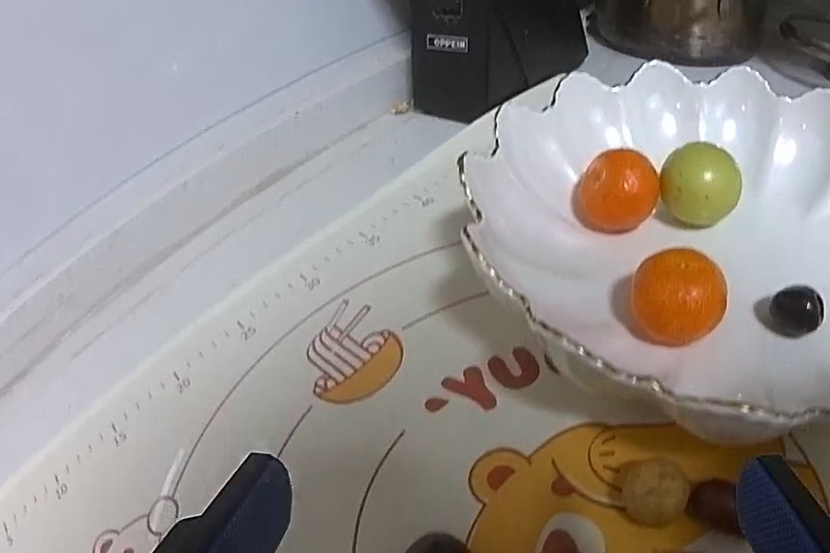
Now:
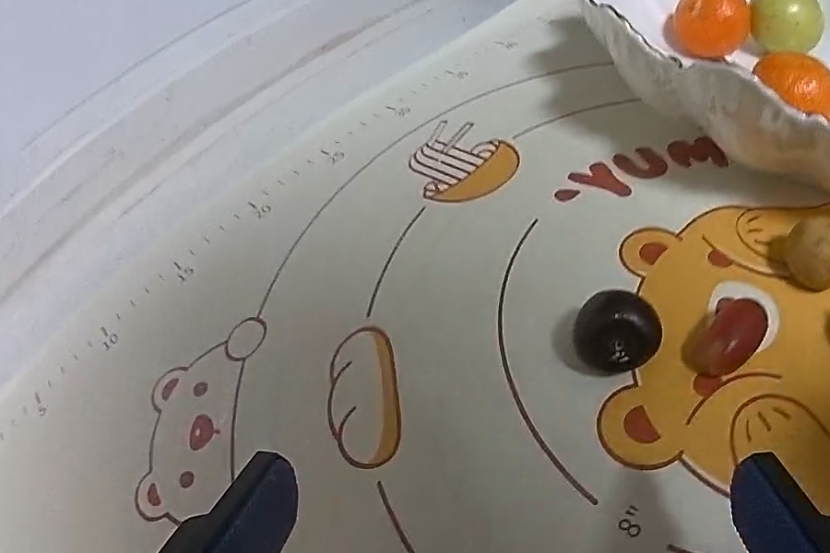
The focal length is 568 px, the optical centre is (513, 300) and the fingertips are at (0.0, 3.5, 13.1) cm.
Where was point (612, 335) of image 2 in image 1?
out of view
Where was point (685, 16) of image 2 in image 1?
[590, 187]
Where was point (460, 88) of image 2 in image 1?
[368, 259]
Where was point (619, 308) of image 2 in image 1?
out of view
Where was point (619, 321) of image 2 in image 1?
out of view
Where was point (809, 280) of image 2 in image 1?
[641, 519]
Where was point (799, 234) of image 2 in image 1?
[635, 477]
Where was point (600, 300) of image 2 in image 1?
[426, 544]
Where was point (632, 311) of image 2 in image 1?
out of view
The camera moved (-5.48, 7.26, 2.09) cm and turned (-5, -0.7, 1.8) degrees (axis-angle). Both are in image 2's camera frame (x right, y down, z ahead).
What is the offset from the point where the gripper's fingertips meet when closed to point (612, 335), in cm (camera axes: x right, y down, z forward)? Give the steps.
Same point in image 1: out of view, so can't triangulate
Depth by eye: about 16.8 cm
Right of the camera = (x - centre x) * depth / focal length = (612 - 513) * 16.8 / 568 = 2.9 cm
Down from the camera = (y - centre y) * depth / focal length = (335 - 300) * 16.8 / 568 = 1.0 cm
From the fingertips = (right, down, depth) - fingertips = (2.9, 1.0, 16.8) - (0.0, 3.5, 13.1) = (2.9, -2.5, 3.7) cm
Between the fingers? no
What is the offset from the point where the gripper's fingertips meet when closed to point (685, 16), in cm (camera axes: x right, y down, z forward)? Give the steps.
Same point in image 1: (590, 187)
Lens distortion: too large to triangulate
Depth by eye: about 28.4 cm
Right of the camera: about 9.8 cm
Down from the camera: about -16.2 cm
From the fingertips = (right, down, depth) - fingertips = (9.8, -16.2, 28.4) - (0.0, 3.5, 13.1) = (9.8, -19.7, 15.3) cm
Between the fingers? no
